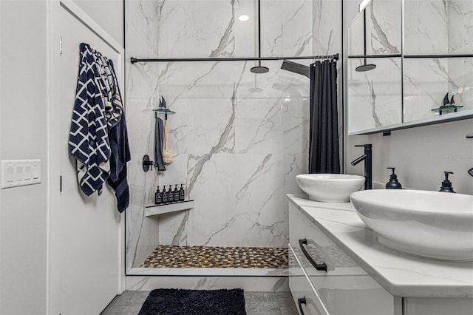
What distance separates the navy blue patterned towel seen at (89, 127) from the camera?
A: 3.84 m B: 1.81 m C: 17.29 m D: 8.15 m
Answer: B
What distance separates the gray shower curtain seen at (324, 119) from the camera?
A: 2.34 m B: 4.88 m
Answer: A
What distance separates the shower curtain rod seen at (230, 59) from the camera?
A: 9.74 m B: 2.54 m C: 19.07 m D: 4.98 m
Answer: B
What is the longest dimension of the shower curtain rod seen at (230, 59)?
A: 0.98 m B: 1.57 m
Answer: B
